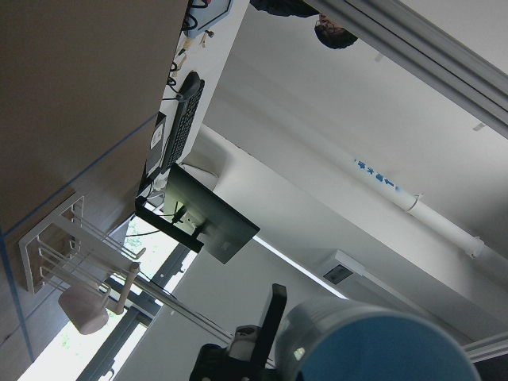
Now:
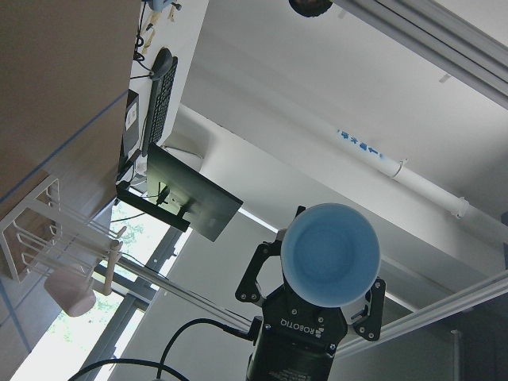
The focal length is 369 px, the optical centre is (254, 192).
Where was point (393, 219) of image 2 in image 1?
[405, 254]
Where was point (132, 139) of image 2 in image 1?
[154, 157]
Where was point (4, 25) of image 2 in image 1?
[55, 52]
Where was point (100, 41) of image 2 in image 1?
[139, 67]
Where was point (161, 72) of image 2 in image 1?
[188, 94]
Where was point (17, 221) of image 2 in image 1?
[41, 235]
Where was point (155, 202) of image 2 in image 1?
[170, 221]
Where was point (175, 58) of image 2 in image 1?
[202, 81]
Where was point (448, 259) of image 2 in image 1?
[459, 299]
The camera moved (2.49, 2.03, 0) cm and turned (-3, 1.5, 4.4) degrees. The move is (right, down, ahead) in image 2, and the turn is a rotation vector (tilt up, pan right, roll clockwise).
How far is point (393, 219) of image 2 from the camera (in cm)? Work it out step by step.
Same point in image 1: (405, 254)
Lens distortion: small
Without the rotation = (405, 254) rotated by (3, -1.5, -4.4) degrees = (396, 223)
Parallax in y = 223 - 219 = 4 px, too small to triangulate
Depth ~ 253.4 cm
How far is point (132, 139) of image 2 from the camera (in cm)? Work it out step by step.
Same point in image 1: (154, 157)
Lens distortion: small
Without the rotation = (154, 157) rotated by (3, -1.5, -4.4) degrees = (140, 145)
Parallax in x = 140 - 132 = 8 px, too small to triangulate
Depth ~ 110.8 cm
